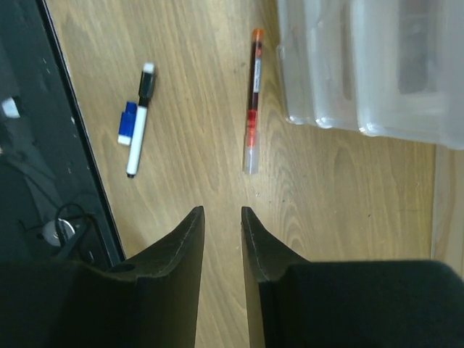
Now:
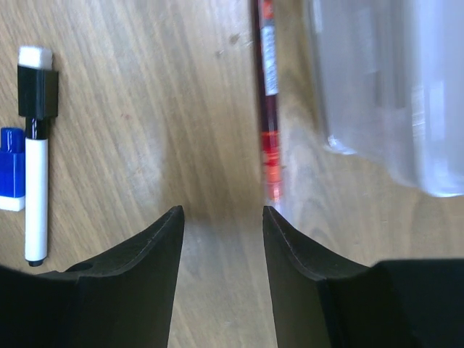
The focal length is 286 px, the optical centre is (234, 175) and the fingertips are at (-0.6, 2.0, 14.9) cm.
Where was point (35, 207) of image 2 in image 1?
[136, 144]
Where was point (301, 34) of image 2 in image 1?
[276, 63]
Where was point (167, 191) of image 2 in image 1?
[204, 140]
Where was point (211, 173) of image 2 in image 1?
[227, 131]
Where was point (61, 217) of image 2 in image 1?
[146, 151]
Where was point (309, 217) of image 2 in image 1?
[279, 159]
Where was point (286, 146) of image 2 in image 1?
[266, 119]
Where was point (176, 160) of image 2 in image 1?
[210, 123]
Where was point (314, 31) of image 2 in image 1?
[280, 58]
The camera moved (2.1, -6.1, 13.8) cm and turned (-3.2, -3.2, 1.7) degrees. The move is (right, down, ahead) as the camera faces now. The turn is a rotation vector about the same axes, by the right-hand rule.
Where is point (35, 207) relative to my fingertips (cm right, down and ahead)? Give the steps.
In image 1: (136, 144)
Lens distortion: small
Corrected for the turn = (136, 144) rotated by (3.2, 3.2, -1.7) degrees = (152, 131)
Shift in x = 152 - 35 = 117 px
Pixels from centre = 152 - 234 = -82 px
Depth = (focal length * move right - pixels from centre * move ahead) / shift = (286 * 2.1 - (-82) * 13.8) / 117 = (600.6 - (-1131.6)) / 117 = 1732.2 / 117 = 14.8 cm
Right of the camera = (x - centre x) * depth / focal length = (35 - 234) * 14.8 / 286 = -10.3 cm
Down from the camera = (y - centre y) * depth / focal length = (207 - 175) * 14.8 / 286 = 1.7 cm
From the fingertips = (right, down, depth) - fingertips = (-10.3, 1.7, 14.8) - (-0.6, 2.0, 14.9) = (-9.7, -0.3, -0.1) cm
Between the fingers? no
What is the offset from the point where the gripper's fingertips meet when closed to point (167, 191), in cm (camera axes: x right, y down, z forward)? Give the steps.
In image 1: (204, 140)
Lens distortion: small
Corrected for the turn = (204, 140) rotated by (3.2, 3.2, -1.7) degrees = (219, 125)
Shift in y = 125 - 191 = -66 px
Pixels from centre = 125 - 175 = -50 px
Depth = (focal length * move down - pixels from centre * move ahead) / shift = (286 * (-6.1) - (-50) * 13.8) / (-66) = (-1744.6 - (-690)) / (-66) = -1054.6 / (-66) = 16.0 cm
Right of the camera = (x - centre x) * depth / focal length = (167 - 234) * 16.0 / 286 = -3.7 cm
Down from the camera = (y - centre y) * depth / focal length = (191 - 175) * 16.0 / 286 = 0.9 cm
From the fingertips = (right, down, depth) - fingertips = (-3.7, 0.9, 16.0) - (-0.6, 2.0, 14.9) = (-3.1, -1.1, 1.1) cm
Between the fingers? maybe
